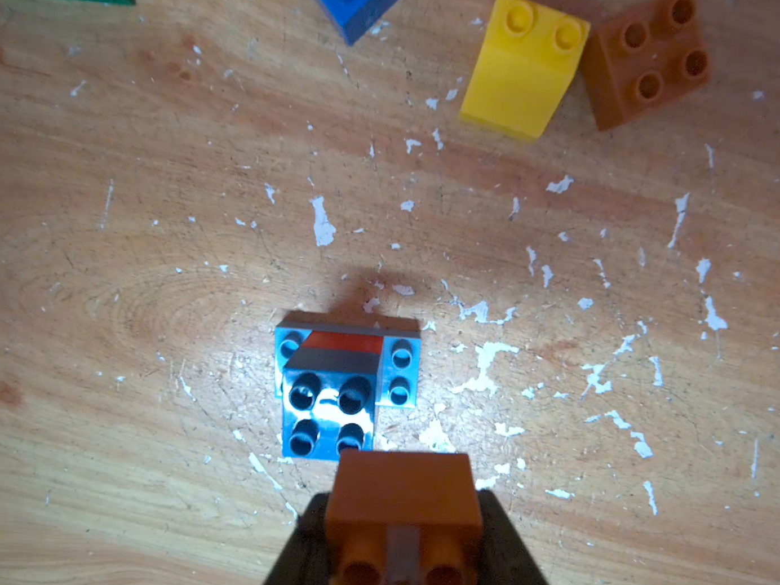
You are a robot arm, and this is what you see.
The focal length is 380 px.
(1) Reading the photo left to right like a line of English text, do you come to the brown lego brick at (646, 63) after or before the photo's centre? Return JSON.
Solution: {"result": "after"}
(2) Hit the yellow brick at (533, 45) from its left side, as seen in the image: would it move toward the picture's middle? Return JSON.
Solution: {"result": "no"}
